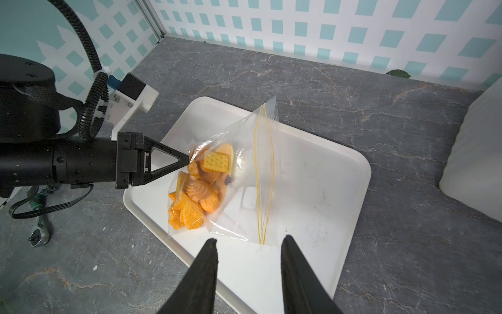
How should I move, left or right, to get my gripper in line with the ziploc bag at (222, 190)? Hmm, left.
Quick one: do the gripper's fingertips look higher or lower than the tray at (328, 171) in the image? In the image, the gripper's fingertips appear lower than the tray at (328, 171).
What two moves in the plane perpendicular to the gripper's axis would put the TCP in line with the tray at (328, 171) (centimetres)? You'd move 13.4 cm right and 7.0 cm down.
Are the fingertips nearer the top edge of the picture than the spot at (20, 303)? Yes.
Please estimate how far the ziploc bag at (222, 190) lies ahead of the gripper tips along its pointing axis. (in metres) Still 0.185 m.
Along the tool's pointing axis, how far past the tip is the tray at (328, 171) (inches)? 7.4 in.
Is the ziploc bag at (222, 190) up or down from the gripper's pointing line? It's down.
